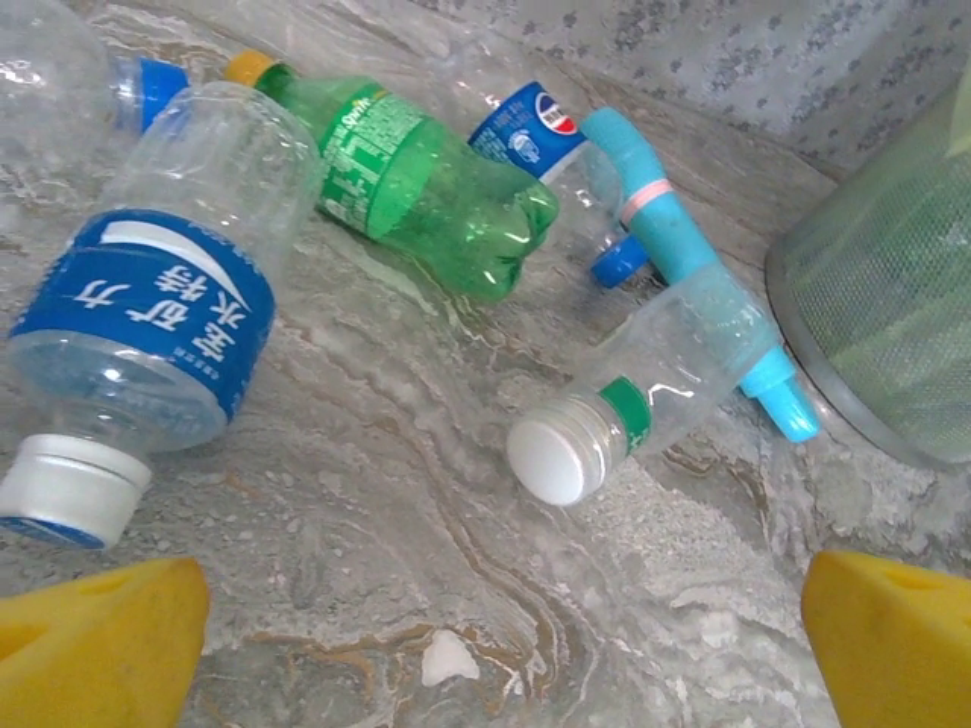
Should the operator aim the camera further right or left to frame the white cap located at (x=72, y=492) in the middle?
left
Trading the positions of the white cap located at (x=72, y=492) and the small bottle located at (x=645, y=387), which of them, the white cap located at (x=72, y=492) or the small bottle located at (x=645, y=387), moves to the right?
the white cap
If pixel size alone were used to judge real size, would that method underestimate or overestimate the white cap located at (x=72, y=492) relative to the small bottle located at (x=645, y=387)?
overestimate
If an ultrasonic sensor beside the lens pinged both, which echo would return last: the white cap located at (x=72, y=492) or the small bottle located at (x=645, y=387)?
the small bottle
